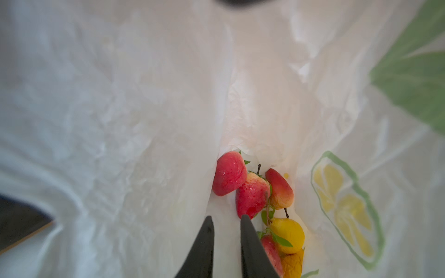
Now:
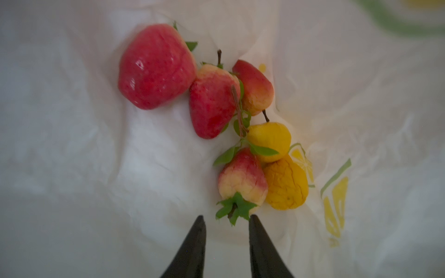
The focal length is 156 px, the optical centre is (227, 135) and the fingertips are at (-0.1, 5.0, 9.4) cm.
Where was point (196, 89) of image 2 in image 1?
[244, 187]
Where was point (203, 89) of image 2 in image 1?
[248, 189]
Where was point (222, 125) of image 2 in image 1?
[255, 213]
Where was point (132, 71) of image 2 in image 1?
[220, 176]
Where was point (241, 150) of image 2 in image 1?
[266, 235]
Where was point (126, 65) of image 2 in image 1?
[218, 173]
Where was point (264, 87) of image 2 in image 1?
[287, 192]
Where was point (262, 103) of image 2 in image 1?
[284, 203]
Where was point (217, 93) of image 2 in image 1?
[256, 192]
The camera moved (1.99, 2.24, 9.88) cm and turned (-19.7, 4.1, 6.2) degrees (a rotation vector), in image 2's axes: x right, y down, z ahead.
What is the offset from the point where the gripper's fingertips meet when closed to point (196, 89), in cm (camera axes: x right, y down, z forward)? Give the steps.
Same point in image 1: (244, 187)
Lens distortion: small, but non-square pixels can throw off triangulation
Depth ≈ 13.8 cm
Right of the camera ≈ -2.7 cm
Down from the camera ≈ -3.8 cm
From the fingertips = (right, down, depth) - fingertips = (-2.7, -3.8, 13.8) - (-0.1, 5.0, 9.4) = (-2.6, -8.8, 4.4) cm
Would closing now pinch that exact spot? no
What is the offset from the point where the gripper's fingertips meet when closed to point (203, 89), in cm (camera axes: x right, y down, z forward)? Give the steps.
Same point in image 1: (248, 189)
Lens distortion: small, but non-square pixels can throw off triangulation
Depth ≈ 13.7 cm
Right of the camera ≈ -2.1 cm
Down from the camera ≈ -3.7 cm
From the fingertips = (right, down, depth) - fingertips = (-2.1, -3.7, 13.7) - (-0.1, 5.0, 9.4) = (-2.0, -8.7, 4.3) cm
Would closing now pinch that exact spot? no
